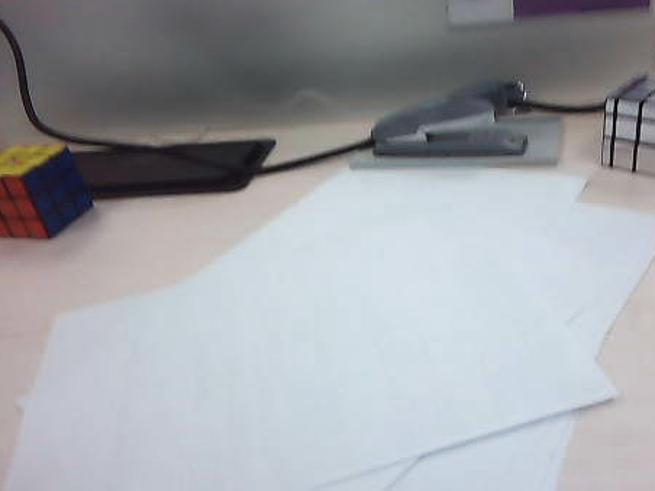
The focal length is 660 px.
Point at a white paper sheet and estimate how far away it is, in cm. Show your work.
Position in the image: (383, 312)
Endpoints: (23, 427), (576, 254)
Apparent size = sqrt((576 - 23)^2 + (427 - 254)^2) = 579 px
Physical size: about 33.5 cm
Distance = focal length * physical size / apparent size = 660 * 33.5 / 579 = 38.2 cm
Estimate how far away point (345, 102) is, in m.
0.671
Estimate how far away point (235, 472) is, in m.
0.310
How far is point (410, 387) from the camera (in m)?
0.343
